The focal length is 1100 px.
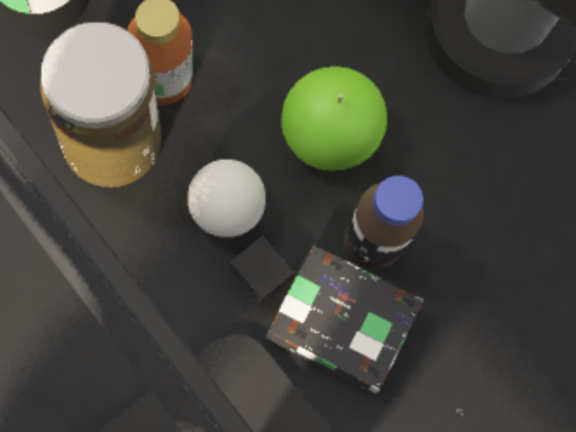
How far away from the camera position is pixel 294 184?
844 millimetres

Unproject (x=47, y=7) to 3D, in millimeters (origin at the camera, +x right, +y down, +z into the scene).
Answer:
(-181, -158, 820)

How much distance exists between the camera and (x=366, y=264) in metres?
0.822

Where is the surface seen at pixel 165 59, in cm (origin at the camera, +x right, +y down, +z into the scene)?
(-8.6, -11.1, 77.8)

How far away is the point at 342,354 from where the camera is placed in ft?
2.570

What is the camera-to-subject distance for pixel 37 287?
0.809m

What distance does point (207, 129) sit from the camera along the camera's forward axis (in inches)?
33.51

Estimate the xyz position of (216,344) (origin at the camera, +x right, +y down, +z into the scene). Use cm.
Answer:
(-5.2, 9.3, 79.7)

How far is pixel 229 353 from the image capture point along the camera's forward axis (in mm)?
797

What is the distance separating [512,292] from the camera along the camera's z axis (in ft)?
2.737

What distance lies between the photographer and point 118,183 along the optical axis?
0.820m

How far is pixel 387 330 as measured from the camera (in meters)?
0.790
